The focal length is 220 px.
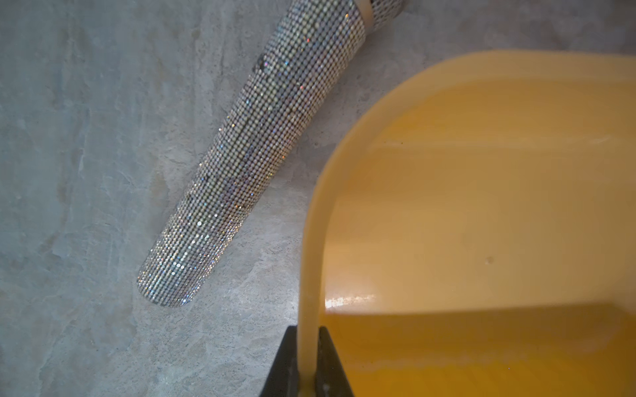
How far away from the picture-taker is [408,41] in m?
0.132

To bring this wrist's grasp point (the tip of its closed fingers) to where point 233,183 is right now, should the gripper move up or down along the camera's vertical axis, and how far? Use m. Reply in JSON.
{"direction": "up", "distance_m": 0.062}

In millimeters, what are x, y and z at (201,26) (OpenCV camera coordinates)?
(-66, -104, 137)

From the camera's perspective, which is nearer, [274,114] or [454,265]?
[274,114]

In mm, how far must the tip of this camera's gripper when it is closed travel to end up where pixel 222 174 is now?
85

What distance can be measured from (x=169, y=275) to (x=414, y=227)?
0.152 metres

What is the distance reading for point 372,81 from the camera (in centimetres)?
13.7

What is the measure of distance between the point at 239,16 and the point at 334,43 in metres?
0.075

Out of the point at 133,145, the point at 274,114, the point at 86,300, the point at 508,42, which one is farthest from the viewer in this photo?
the point at 86,300

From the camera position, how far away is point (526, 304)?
14.6cm

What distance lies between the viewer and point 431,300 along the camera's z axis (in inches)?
5.84

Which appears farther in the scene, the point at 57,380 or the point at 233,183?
the point at 57,380

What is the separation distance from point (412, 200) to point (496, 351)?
11.4 cm

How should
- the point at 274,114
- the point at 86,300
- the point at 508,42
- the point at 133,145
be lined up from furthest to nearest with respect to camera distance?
the point at 86,300, the point at 133,145, the point at 508,42, the point at 274,114

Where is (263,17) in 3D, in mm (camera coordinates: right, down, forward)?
(-27, -107, 134)

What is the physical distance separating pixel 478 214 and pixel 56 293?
1.048 feet

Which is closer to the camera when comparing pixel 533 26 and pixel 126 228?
pixel 533 26

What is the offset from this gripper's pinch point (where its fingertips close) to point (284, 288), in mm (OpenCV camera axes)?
(-19, 7, 74)

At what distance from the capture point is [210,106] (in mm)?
146

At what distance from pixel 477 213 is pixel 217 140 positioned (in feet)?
0.518

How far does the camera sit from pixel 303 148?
148mm

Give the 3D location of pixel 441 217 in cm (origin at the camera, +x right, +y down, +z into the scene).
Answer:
(8.1, 0.6, 13.7)

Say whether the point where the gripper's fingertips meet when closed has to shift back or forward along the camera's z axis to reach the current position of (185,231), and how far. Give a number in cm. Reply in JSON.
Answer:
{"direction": "forward", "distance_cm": 3.3}

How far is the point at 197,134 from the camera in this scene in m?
0.150

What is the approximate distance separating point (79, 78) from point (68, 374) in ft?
0.769

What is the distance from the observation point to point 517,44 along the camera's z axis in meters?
0.130

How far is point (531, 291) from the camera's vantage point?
0.475ft
